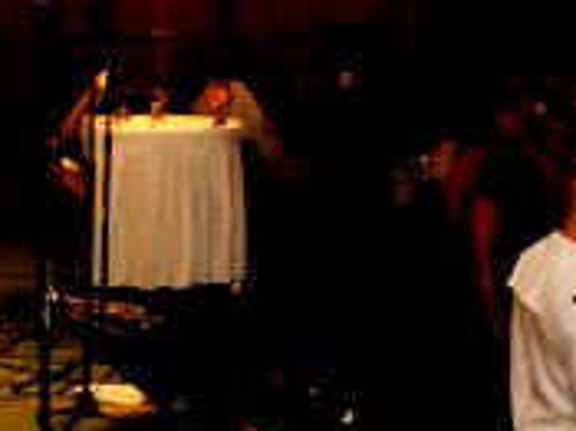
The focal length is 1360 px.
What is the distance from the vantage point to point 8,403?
604cm

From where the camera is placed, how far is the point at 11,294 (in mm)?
8366

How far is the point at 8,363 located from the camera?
6.71 m

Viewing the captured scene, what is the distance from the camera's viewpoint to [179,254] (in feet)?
26.1

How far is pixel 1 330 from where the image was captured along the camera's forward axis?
7.40m

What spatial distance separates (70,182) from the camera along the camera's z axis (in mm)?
8039

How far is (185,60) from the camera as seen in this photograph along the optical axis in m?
13.8

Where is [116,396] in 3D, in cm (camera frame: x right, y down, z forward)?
(-74, 79, 593)

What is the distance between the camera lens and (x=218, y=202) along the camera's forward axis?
26.6 ft

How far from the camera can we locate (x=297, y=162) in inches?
414
